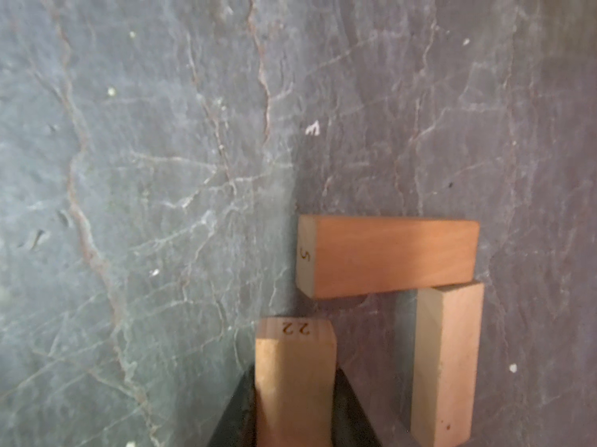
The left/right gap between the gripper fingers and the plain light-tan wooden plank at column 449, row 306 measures 6.7 cm right.
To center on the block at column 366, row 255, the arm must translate right.
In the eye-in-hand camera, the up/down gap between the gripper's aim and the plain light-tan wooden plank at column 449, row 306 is 1.2 cm up.
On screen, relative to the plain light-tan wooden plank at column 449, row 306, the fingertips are lower.
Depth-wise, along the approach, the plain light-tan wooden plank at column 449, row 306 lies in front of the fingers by 2.7 cm.
